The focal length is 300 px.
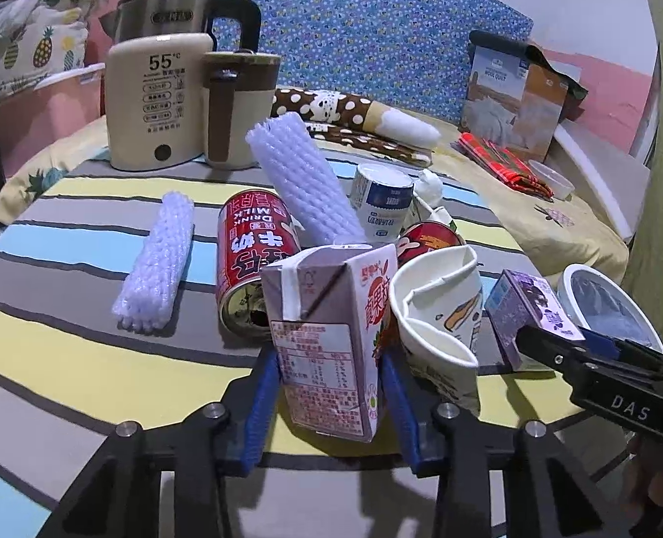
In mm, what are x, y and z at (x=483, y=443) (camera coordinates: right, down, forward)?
(38, 44, 60)

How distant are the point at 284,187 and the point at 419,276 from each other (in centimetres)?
11.7

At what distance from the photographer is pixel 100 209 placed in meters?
0.22

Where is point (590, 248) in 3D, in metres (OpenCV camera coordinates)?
(0.768, -0.065, 0.657)

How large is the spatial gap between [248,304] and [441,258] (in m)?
0.09

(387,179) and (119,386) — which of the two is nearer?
(119,386)

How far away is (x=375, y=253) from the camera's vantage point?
108mm

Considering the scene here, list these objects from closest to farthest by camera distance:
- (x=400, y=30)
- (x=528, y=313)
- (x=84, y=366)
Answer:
1. (x=84, y=366)
2. (x=528, y=313)
3. (x=400, y=30)

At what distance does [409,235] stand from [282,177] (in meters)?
0.09

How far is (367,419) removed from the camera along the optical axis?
103 millimetres

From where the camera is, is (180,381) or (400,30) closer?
(180,381)

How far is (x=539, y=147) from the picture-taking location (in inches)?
42.19

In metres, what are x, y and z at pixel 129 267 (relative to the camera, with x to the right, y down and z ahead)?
(-0.141, -0.001, 0.178)

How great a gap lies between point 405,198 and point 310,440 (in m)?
0.18

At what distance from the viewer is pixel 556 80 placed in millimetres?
828

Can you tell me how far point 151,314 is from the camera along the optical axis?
137mm

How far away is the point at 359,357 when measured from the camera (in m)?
0.10

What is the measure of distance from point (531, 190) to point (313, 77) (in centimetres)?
102.3

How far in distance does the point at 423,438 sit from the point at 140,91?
361 mm

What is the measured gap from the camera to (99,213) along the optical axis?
216 mm

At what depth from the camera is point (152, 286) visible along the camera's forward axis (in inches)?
5.40

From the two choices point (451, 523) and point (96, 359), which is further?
point (96, 359)

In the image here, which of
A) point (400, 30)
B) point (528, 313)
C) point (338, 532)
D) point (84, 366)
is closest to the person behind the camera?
point (338, 532)
